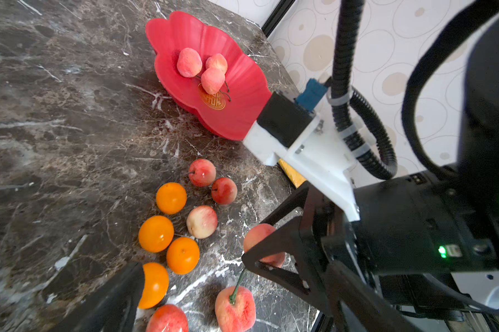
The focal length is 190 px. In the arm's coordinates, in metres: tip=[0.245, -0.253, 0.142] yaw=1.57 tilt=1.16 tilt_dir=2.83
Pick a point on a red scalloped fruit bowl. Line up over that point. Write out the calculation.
Red scalloped fruit bowl: pixel (237, 95)
Spot straight below the gripper: (166, 283)
Error right in the picture ≈ 0.090 m
Error up in the picture ≈ 0.329 m
Picture right, in the arm's axes = (cos(yaw), sin(yaw)) = (cos(1.57), sin(1.57)) = (0.001, 1.000)
Picture up, in the arm's axes = (-sin(yaw), cos(yaw)) = (-1.000, 0.001)
Move = error right × picture right + error up × picture up = 0.090 × (0.001, 1.000) + 0.329 × (-1.000, 0.001) = (-0.329, 0.090) m
Target = tip + move = (0.245, -0.253) + (-0.329, 0.090) = (-0.084, -0.163) m
Distance to move = √((-0.329)² + 0.090²) = 0.341 m
Lined up already (within 0.02 m)? 0.341 ≥ 0.02, so no
